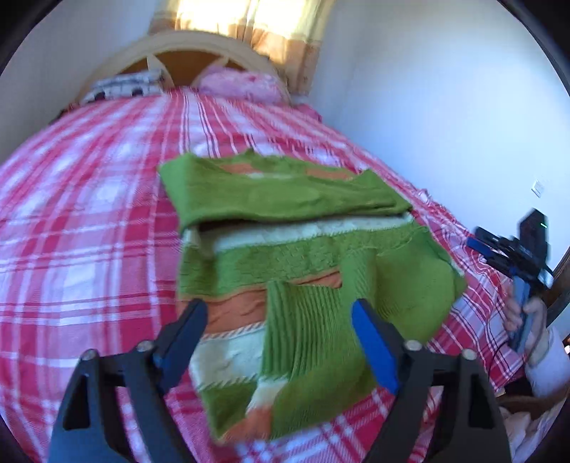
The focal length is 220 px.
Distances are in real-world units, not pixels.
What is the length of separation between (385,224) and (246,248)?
238 mm

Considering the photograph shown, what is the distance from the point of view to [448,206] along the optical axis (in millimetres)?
1161

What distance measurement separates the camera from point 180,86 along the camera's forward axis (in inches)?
48.40

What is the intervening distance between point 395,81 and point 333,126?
903 mm

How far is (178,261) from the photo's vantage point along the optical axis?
194mm

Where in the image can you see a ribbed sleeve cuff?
[306, 328]

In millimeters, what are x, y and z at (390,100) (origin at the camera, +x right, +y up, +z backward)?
(964, 1222, -1389)

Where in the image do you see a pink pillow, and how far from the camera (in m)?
[239,84], 1.118 m

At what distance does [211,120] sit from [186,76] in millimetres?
1156

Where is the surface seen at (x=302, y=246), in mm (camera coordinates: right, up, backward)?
(27, -4, -235)

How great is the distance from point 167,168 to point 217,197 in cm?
11.1

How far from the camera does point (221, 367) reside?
0.438 ft

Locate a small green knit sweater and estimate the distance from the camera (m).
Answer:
(296, 264), 0.216 m

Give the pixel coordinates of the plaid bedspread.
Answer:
[89, 221]

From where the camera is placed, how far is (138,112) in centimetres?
59.4

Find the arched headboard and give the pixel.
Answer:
(200, 45)

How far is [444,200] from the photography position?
118.4 cm

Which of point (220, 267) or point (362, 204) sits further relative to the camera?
point (362, 204)

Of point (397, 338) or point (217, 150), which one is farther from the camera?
point (217, 150)

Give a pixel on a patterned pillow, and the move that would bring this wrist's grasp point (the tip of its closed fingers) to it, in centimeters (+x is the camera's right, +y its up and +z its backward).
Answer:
(121,87), offset (-98.0, 100.9, -69.8)

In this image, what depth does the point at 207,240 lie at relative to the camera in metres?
0.21

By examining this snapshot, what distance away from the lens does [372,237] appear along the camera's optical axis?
281mm

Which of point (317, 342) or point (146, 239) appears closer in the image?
point (317, 342)
